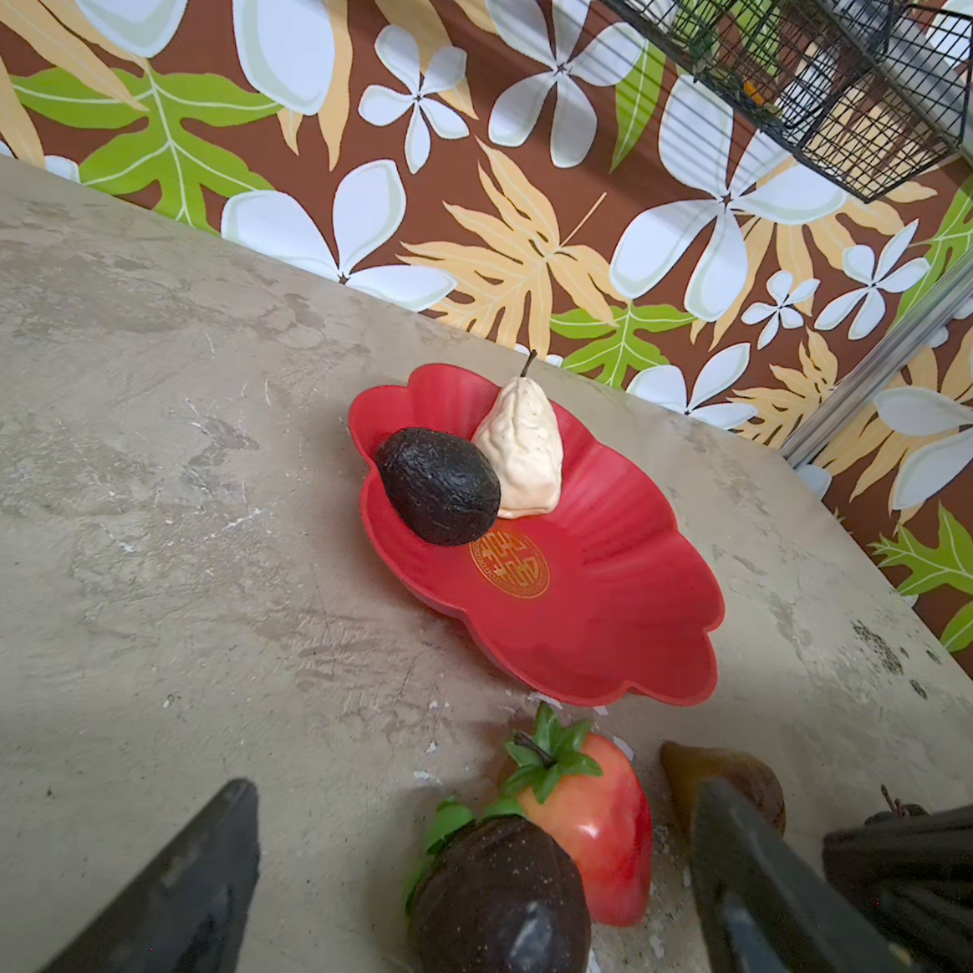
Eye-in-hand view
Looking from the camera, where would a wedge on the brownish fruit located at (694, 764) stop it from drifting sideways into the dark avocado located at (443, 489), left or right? Left.
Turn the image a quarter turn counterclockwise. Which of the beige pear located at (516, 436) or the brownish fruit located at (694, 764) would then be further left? The beige pear.
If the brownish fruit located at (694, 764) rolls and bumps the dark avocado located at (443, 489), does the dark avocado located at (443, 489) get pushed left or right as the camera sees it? Left.
